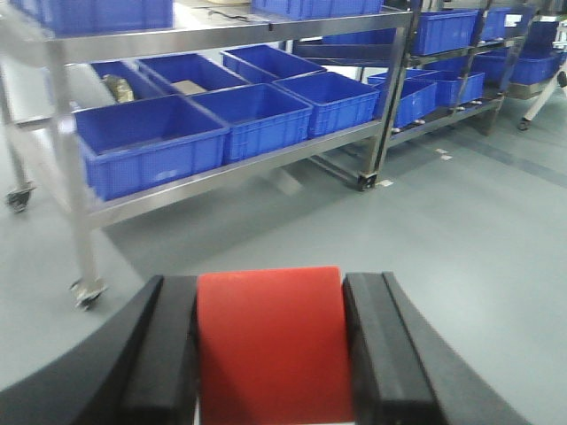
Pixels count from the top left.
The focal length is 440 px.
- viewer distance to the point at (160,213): 191 cm
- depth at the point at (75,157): 115 cm
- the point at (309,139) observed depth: 183 cm
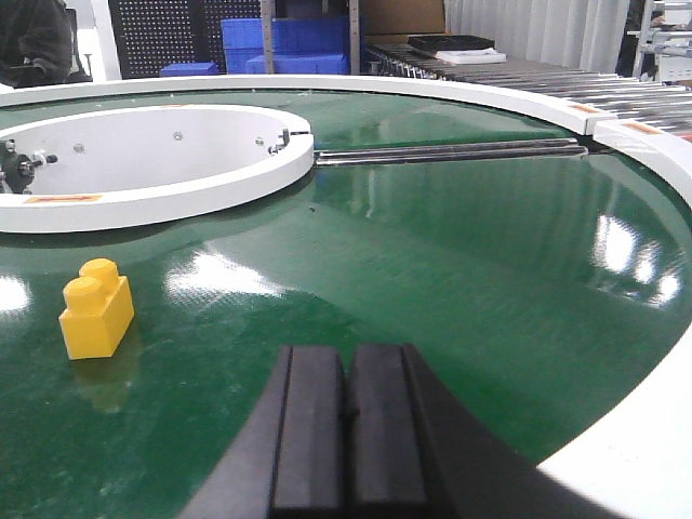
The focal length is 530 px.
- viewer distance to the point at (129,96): 161 cm
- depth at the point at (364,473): 8 cm
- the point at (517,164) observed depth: 85 cm
